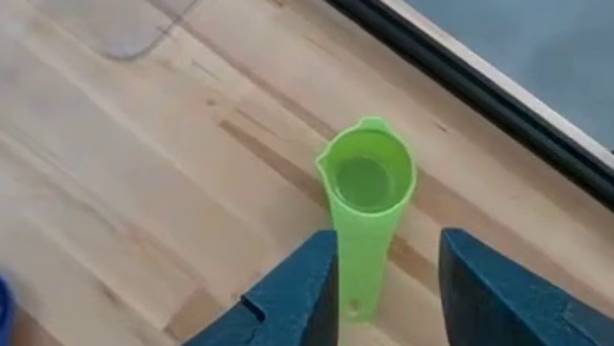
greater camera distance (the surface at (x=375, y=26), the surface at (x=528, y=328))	surface at (x=375, y=26)
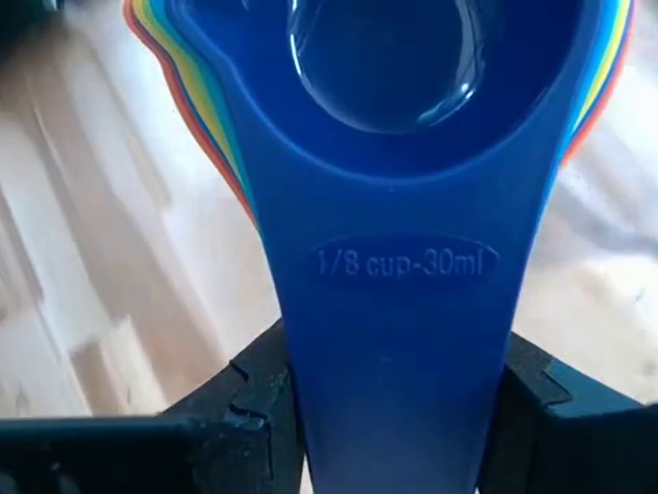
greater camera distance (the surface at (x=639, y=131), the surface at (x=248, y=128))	surface at (x=639, y=131)
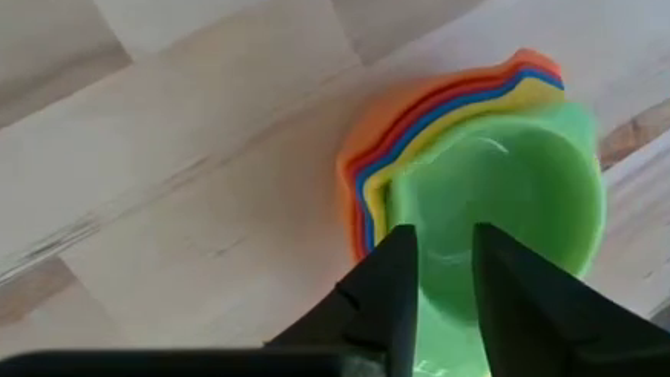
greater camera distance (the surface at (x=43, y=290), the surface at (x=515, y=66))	surface at (x=43, y=290)
